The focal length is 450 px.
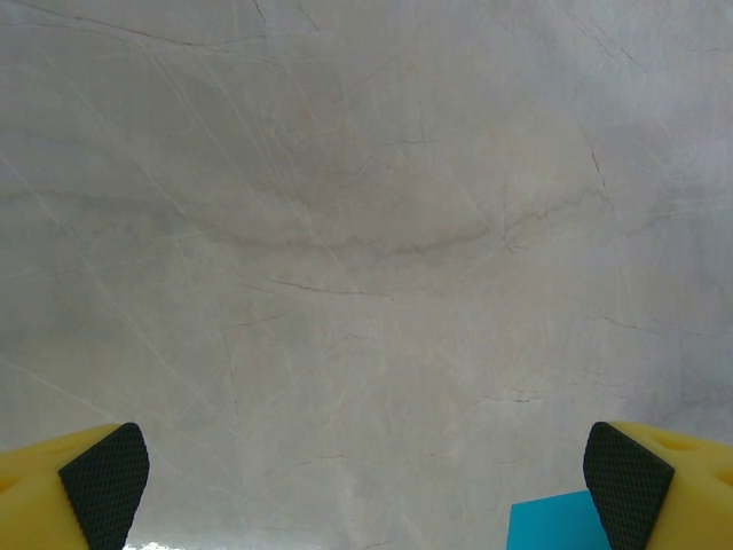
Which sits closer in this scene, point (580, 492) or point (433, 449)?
point (433, 449)

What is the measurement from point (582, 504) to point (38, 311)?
234 millimetres

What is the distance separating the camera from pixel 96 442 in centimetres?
7.9

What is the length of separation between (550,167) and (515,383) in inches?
3.72

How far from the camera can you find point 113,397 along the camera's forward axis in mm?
120

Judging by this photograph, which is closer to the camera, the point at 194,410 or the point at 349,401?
the point at 194,410

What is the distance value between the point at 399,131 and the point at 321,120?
0.097 feet

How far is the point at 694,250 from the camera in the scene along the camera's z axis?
0.256m

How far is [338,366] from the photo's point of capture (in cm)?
15.1

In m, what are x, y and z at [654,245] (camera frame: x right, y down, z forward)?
(0.157, -0.016, 0.237)

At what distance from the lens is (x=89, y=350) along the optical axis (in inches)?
4.58

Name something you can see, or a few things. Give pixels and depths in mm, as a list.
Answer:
- paper [553,523]: 205 mm

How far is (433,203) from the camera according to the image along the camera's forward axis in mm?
166

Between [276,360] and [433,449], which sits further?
[433,449]

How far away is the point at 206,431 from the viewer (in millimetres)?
132

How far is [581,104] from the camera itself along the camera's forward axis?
0.202 metres

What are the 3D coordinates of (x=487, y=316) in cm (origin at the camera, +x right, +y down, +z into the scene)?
(5.2, 1.6, 18.2)
